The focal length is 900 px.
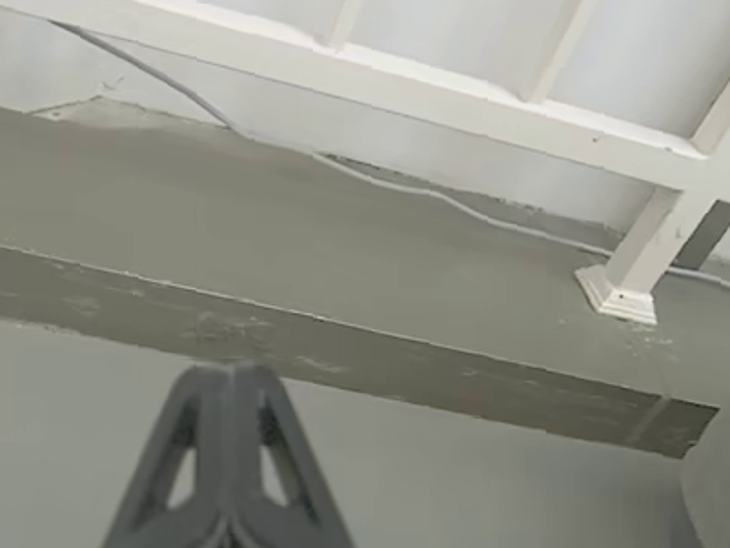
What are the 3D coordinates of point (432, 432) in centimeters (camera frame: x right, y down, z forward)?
(6.0, 14.6, 83.7)

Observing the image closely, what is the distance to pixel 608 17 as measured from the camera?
109.2cm

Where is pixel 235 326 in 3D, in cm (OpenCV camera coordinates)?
(-11.4, 4.6, 78.3)

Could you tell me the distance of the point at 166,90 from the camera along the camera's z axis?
1.011 m

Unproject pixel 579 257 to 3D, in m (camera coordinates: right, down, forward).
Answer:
(0.241, -0.017, 1.093)

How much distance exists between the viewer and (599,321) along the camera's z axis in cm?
98.1

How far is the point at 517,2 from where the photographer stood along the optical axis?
3.521ft

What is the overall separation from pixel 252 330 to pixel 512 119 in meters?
0.303

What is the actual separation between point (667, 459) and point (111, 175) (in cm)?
62.0

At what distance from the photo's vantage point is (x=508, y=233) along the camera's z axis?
1.075 m

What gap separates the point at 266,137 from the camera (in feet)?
3.480

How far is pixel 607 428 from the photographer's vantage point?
91.7 cm

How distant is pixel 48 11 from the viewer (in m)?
0.730

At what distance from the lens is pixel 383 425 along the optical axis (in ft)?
2.687

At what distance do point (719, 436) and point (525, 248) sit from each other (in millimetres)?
386
